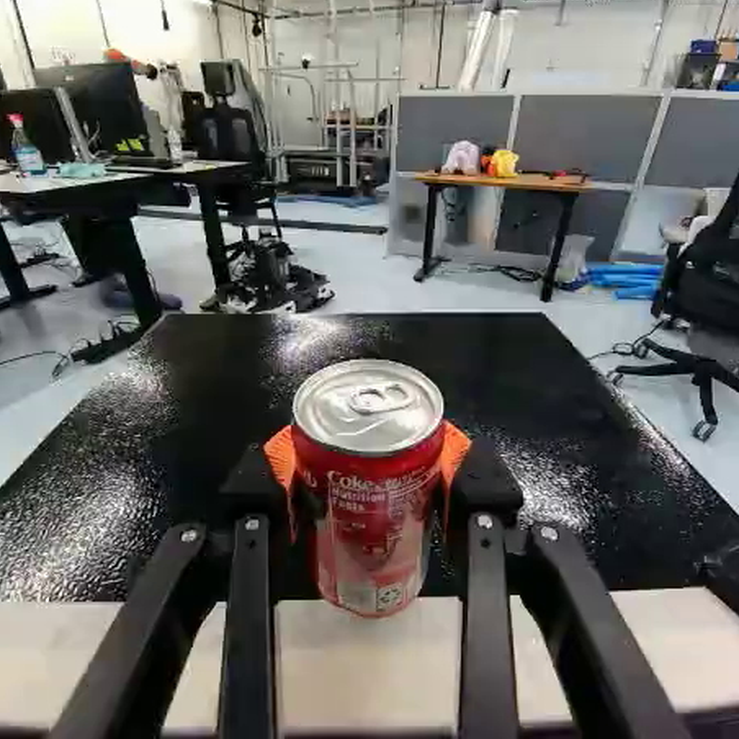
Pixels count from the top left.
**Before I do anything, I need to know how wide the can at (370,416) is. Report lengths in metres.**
approx. 0.044 m

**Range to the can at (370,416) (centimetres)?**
approx. 13.7 cm

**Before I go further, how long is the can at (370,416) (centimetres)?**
approx. 11.2 cm

